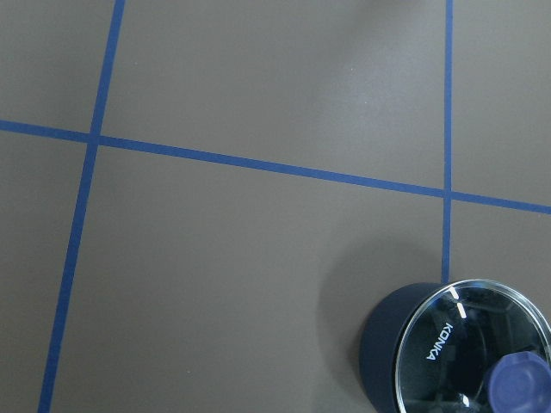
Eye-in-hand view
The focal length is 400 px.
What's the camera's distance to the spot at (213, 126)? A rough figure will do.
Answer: approximately 17 inches
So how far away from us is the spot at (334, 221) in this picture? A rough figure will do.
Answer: approximately 18 inches
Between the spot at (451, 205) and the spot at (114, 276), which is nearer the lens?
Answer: the spot at (114, 276)
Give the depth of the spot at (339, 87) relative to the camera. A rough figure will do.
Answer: approximately 18 inches
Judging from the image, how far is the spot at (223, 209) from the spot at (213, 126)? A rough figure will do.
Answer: approximately 4 inches
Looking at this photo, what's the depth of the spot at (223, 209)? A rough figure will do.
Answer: approximately 17 inches
